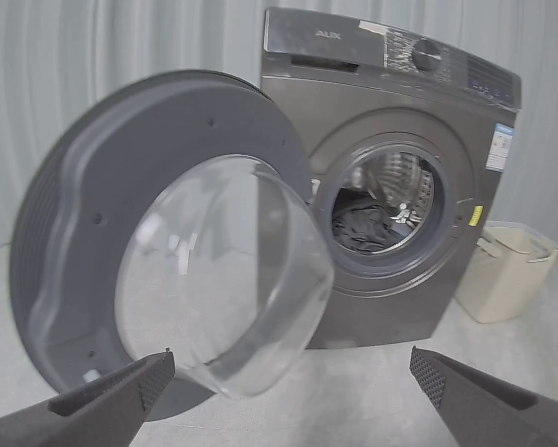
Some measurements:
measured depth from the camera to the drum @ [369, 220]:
69.8 centimeters
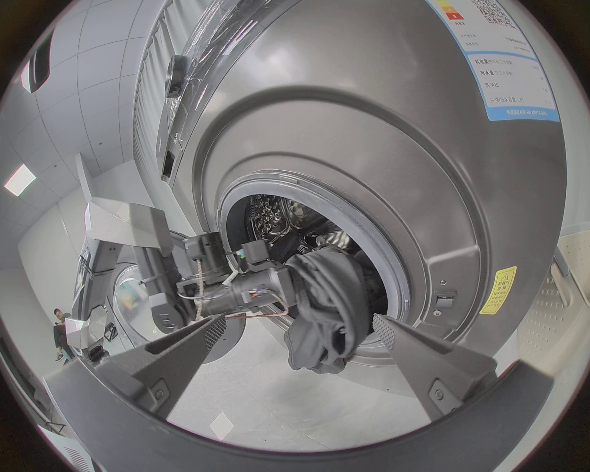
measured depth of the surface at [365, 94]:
6.8 centimeters
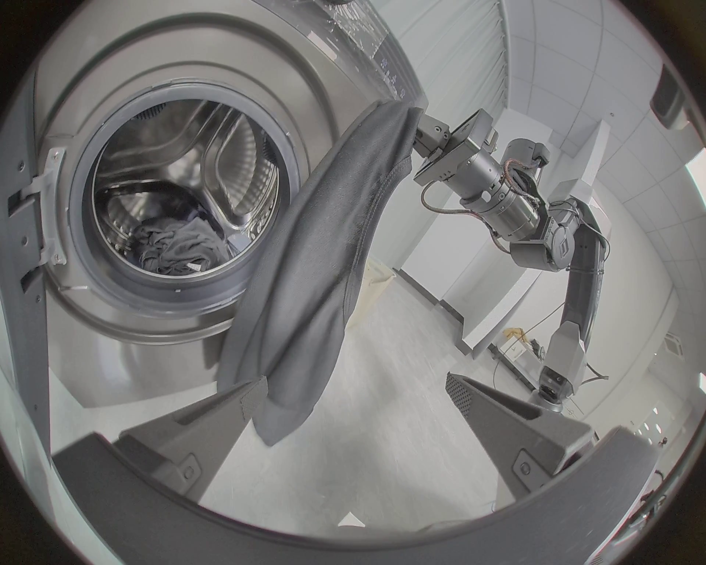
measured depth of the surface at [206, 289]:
28.7 centimeters
